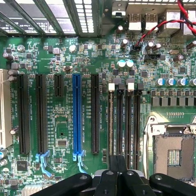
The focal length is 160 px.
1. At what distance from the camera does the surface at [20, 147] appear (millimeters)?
187 mm
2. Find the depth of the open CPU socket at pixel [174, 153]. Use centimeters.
19.1 cm
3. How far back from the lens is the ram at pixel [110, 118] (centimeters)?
19.0 cm
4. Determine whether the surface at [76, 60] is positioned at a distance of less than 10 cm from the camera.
Nope
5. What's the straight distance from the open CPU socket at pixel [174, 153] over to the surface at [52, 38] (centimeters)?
20.1 cm
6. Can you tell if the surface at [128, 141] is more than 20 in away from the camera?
Nope
